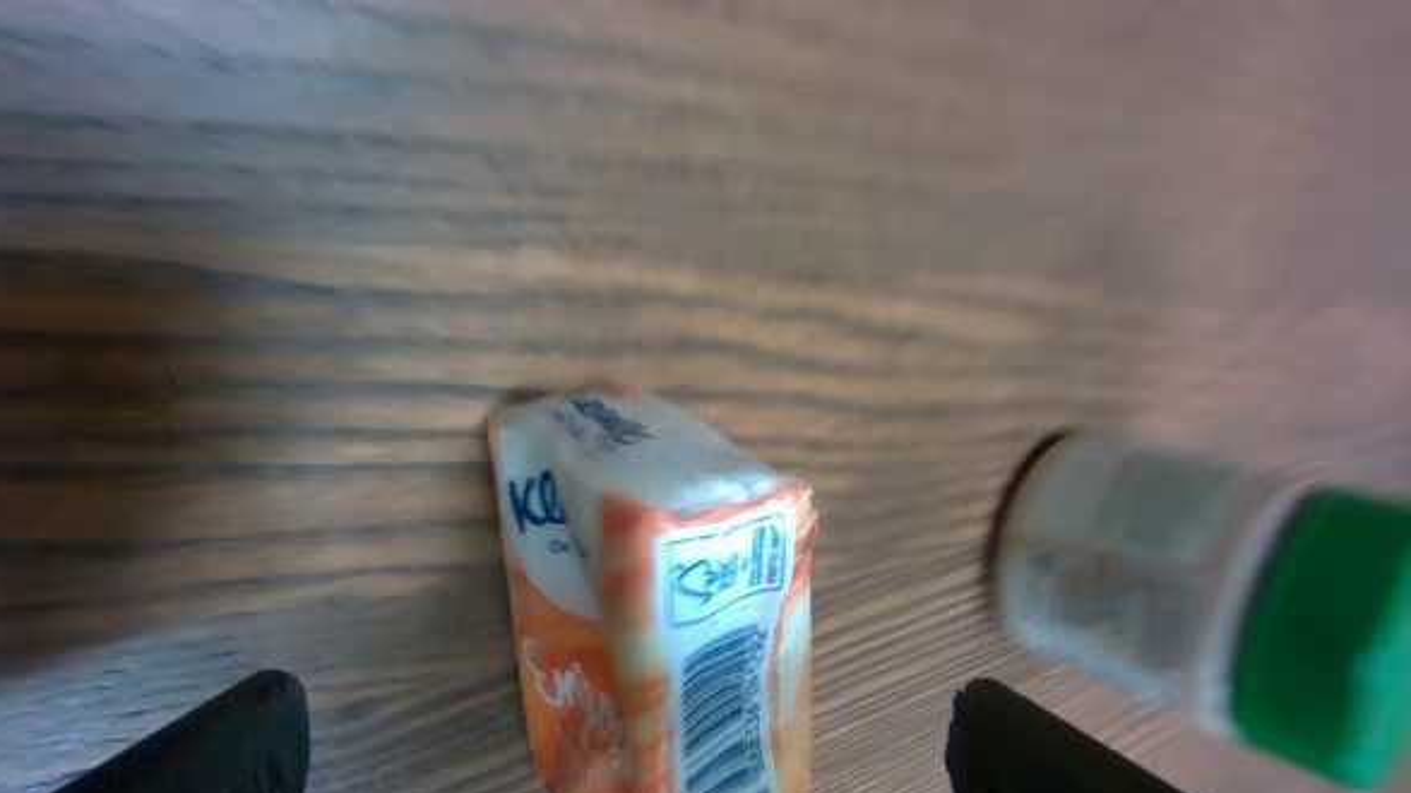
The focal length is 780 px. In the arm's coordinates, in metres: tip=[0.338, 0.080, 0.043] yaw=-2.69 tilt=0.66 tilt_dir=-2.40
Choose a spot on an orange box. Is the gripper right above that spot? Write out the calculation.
Orange box: pixel (655, 525)
Spot straight below the gripper: (634, 715)
Error right in the picture ~ -0.001 m
Error up in the picture ~ 0.027 m
Picture right, in the arm's axes = (cos(yaw), sin(yaw)) = (cos(-2.69), sin(-2.69)) = (-0.900, -0.436)
Picture up, in the arm's axes = (-sin(yaw), cos(yaw)) = (0.436, -0.900)
Move = error right * picture right + error up * picture up = -0.001 * (-0.900, -0.436) + 0.027 * (0.436, -0.900) = (0.013, -0.024) m
New position = tip + move = (0.338, 0.080) + (0.013, -0.024) = (0.351, 0.056) m
Distance to move = sqrt(0.013**2 + (-0.024)**2) = 0.027 m
Lined up (within 0.02 m)? 0.027 >= 0.02, so no
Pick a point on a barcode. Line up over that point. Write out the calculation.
Barcode: pixel (724, 724)
Spot straight below the gripper: (634, 715)
Error right in the picture ~ 0.004 m
Error up in the picture ~ 0.004 m
Picture right, in the arm's axes = (cos(yaw), sin(yaw)) = (cos(-2.69), sin(-2.69)) = (-0.900, -0.436)
Picture up, in the arm's axes = (-sin(yaw), cos(yaw)) = (0.436, -0.900)
Move = error right * picture right + error up * picture up = 0.004 * (-0.900, -0.436) + 0.004 * (0.436, -0.900) = (-0.002, -0.005) m
New position = tip + move = (0.338, 0.080) + (-0.002, -0.005) = (0.336, 0.075) m
Distance to move = sqrt((-0.002)**2 + (-0.005)**2) = 0.005 m
Lined up to begin with (within 0.02 m)? 0.005 < 0.02, so yes
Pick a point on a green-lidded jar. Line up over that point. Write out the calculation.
Green-lidded jar: pixel (1205, 577)
Spot straight below the gripper: (634, 715)
Error right in the picture ~ 0.151 m
Error up in the picture ~ -0.019 m (measured in the arm's xy plane; from this camera angle, the point appears above the landing spot)
Picture right, in the arm's axes = (cos(yaw), sin(yaw)) = (cos(-2.69), sin(-2.69)) = (-0.900, -0.436)
Picture up, in the arm's axes = (-sin(yaw), cos(yaw)) = (0.436, -0.900)
Move = error right * picture right + error up * picture up = 0.151 * (-0.900, -0.436) + (-0.019) * (0.436, -0.900) = (-0.144, -0.049) m
New position = tip + move = (0.338, 0.080) + (-0.144, -0.049) = (0.194, 0.031) m
Distance to move = sqrt((-0.144)**2 + (-0.049)**2) = 0.152 m
Lined up to begin with (within 0.02 m)? 0.152 >= 0.02, so no
